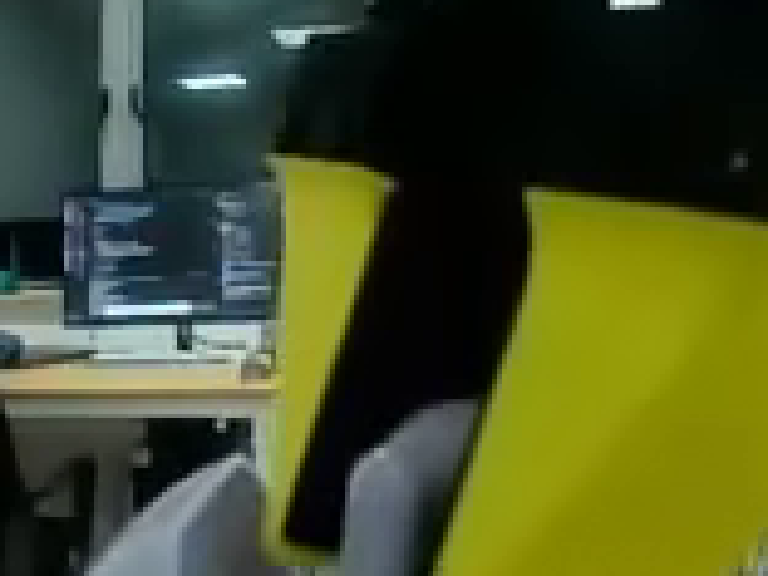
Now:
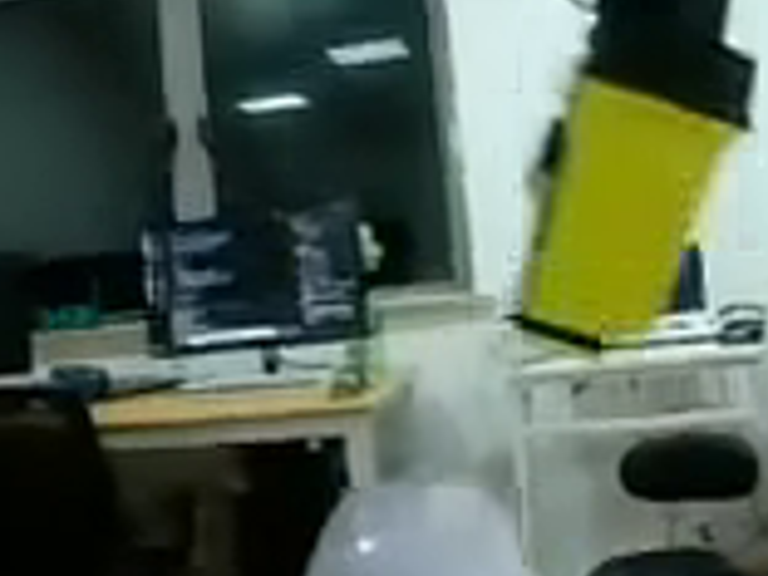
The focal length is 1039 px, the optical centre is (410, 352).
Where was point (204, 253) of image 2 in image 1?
[126, 224]
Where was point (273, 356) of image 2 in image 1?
[187, 333]
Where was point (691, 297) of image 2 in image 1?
hidden
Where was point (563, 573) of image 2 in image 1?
hidden
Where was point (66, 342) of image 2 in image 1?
out of view
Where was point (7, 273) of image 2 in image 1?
out of view
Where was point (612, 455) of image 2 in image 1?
hidden
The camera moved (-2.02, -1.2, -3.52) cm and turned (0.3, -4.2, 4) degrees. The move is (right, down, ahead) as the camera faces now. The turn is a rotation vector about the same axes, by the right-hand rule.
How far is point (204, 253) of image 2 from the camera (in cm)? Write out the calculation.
In image 1: (126, 224)
Lens distortion: too large to triangulate
Depth ~ 250.4 cm
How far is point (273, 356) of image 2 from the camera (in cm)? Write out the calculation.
In image 1: (187, 333)
Lens distortion: small
Corrected for the turn = (187, 333) rotated by (-0.3, 4.2, -4) degrees = (265, 351)
Disparity in x = 265 - 273 = -8 px, too small to triangulate
Depth ~ 256.4 cm
